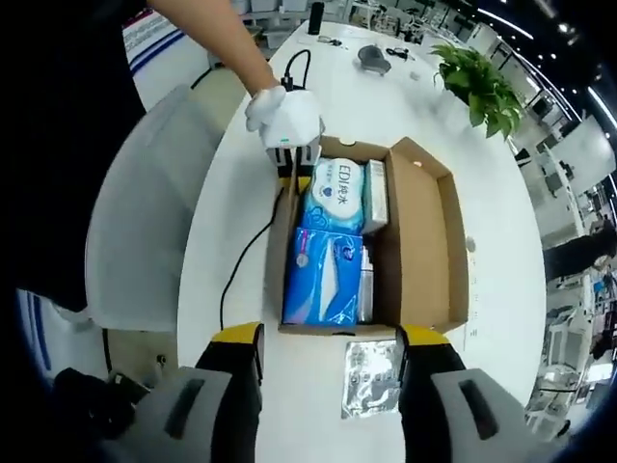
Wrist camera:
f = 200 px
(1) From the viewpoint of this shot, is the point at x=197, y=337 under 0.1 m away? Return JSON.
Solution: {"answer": false}
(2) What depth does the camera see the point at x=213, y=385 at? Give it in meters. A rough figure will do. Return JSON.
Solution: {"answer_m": 0.05}
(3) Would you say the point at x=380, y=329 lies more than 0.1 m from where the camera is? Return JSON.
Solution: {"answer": true}
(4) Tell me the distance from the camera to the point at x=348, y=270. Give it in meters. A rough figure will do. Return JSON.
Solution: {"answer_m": 0.27}
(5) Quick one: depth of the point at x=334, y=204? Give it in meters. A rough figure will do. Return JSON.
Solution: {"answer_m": 0.29}
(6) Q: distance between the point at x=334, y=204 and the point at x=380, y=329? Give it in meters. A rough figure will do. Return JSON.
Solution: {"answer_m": 0.18}
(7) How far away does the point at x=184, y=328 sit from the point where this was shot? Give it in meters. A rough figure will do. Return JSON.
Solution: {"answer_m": 0.25}
